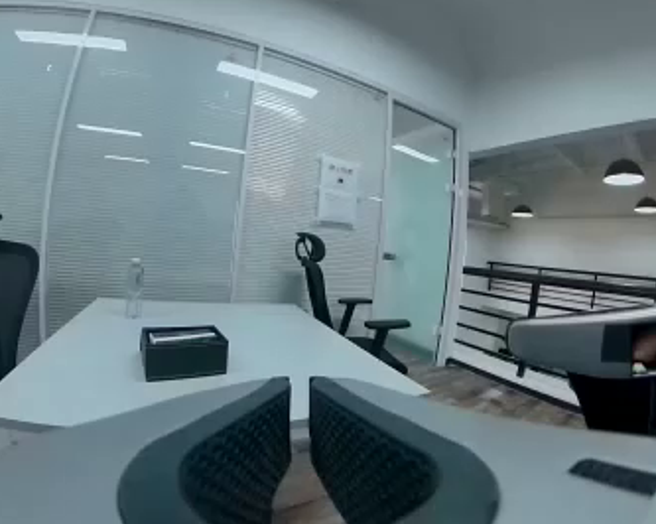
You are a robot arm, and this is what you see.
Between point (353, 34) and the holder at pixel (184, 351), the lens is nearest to the holder at pixel (184, 351).
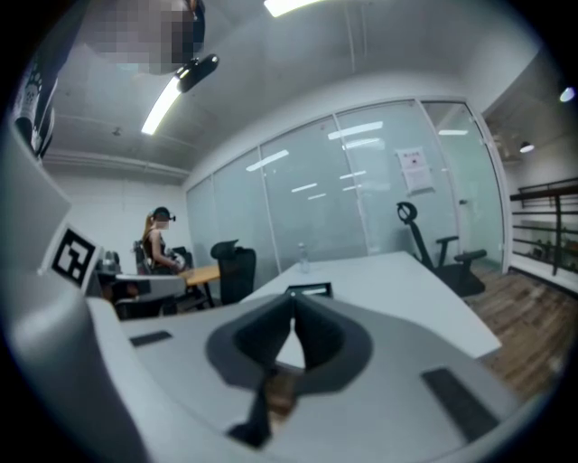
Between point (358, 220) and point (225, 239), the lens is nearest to point (358, 220).
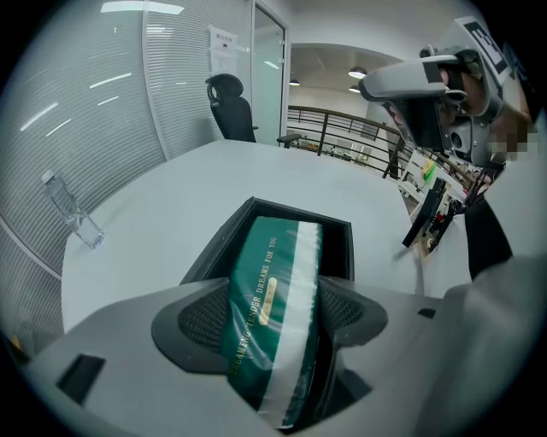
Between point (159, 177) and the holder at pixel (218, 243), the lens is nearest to the holder at pixel (218, 243).
